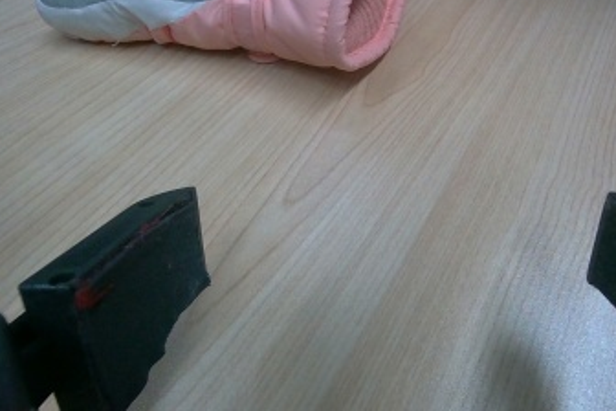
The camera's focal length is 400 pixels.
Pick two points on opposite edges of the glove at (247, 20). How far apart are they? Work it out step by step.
Actual size: about 18.9 cm
Edges: (44, 20), (398, 20)
Apparent size = 398 - 44 = 354 px
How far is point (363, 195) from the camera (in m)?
0.15
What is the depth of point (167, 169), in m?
0.16
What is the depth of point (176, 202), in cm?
8.0
